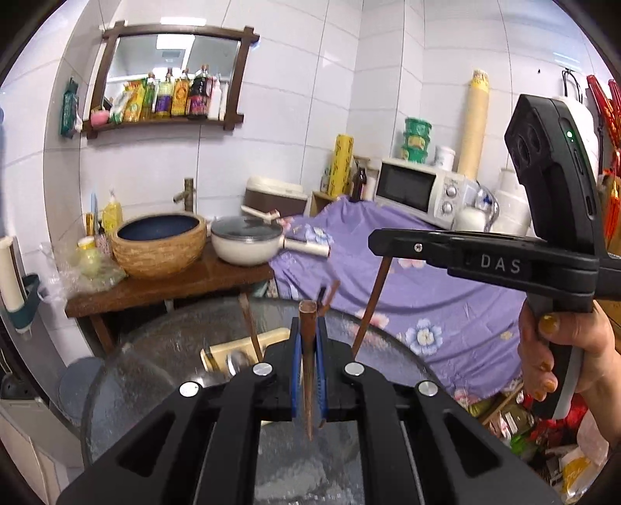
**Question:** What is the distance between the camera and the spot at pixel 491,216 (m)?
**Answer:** 0.67 m.

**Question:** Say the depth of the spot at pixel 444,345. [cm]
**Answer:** 72 cm.

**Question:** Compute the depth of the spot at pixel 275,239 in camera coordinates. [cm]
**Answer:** 87 cm.

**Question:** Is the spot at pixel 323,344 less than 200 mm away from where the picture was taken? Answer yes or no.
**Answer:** Yes.

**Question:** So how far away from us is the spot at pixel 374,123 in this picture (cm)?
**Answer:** 119 cm.

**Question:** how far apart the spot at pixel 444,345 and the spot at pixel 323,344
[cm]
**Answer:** 83 cm.

